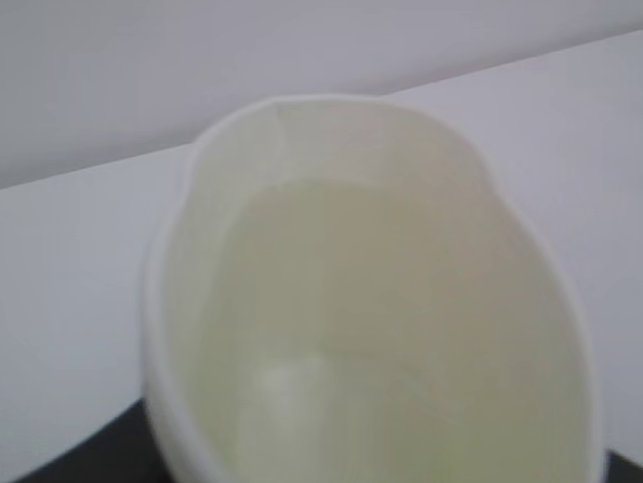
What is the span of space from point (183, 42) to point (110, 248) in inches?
5.68

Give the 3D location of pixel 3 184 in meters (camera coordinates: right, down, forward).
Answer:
(-0.193, -0.035, 0.326)

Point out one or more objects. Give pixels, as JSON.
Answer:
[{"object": "cup", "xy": [367, 309]}]

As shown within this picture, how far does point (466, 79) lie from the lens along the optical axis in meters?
0.446

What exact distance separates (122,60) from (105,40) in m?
0.014

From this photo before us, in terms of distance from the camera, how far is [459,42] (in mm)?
446

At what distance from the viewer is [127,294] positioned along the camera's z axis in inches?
9.19

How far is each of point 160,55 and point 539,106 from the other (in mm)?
271

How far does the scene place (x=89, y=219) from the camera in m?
0.281

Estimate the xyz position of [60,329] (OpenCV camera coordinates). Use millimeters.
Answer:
(-103, 35, 214)

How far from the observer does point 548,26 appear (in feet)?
1.623

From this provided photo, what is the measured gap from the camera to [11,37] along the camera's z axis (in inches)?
11.10

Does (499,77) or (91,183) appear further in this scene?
(499,77)

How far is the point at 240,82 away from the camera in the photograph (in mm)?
363

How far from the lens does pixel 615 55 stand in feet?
1.611

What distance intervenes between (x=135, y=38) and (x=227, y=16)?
5.8 centimetres

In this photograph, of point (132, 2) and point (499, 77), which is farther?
point (499, 77)

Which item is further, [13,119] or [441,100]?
[441,100]
